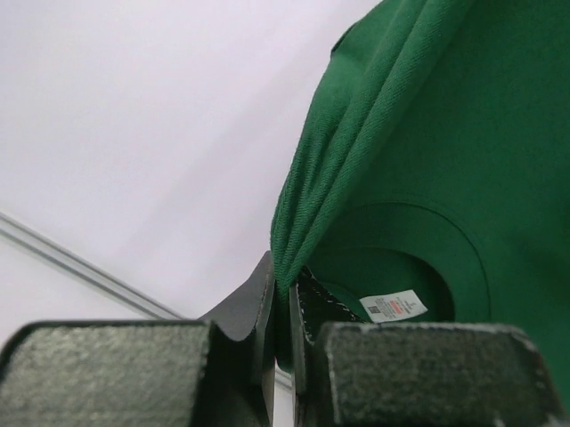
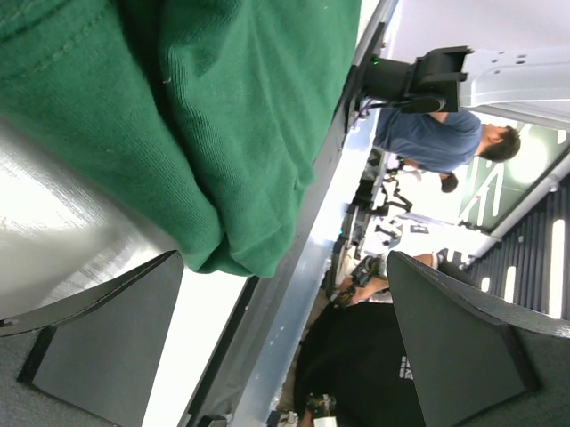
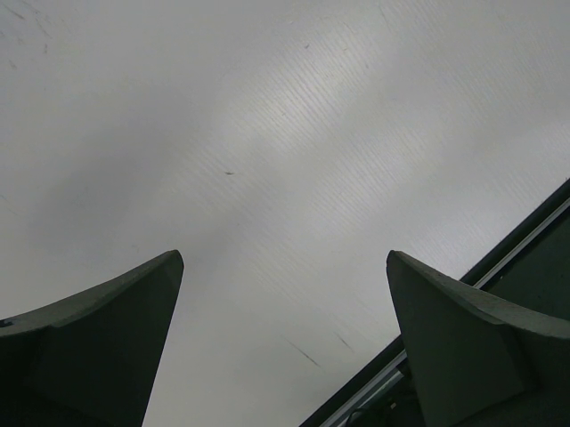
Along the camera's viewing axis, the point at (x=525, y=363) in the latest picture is 6.4 cm out.
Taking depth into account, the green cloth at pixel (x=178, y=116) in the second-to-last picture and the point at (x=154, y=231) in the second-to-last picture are 7.7 cm apart.
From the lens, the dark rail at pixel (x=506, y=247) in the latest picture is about 39.9 cm away.
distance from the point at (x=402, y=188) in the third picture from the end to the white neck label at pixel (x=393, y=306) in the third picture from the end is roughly 6.8 cm
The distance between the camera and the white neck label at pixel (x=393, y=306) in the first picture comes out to 20.2 cm.
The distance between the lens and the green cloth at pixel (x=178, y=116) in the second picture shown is 9.4 cm.
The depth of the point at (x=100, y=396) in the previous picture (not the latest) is 8.7 cm.
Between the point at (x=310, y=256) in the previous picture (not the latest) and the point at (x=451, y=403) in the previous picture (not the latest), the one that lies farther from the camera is the point at (x=310, y=256) in the previous picture (not the latest).
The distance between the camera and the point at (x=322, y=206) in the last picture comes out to 34.8 cm.
